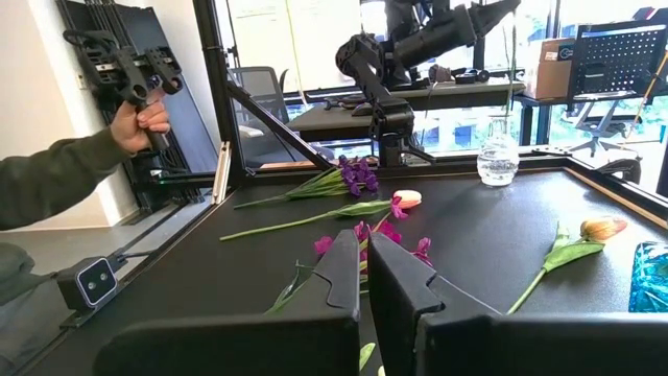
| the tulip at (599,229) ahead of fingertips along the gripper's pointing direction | 0.269 meters |
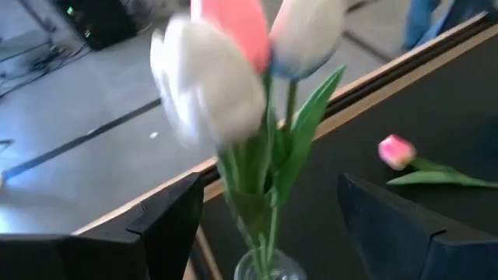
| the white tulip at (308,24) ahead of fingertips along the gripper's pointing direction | 0.025 meters |
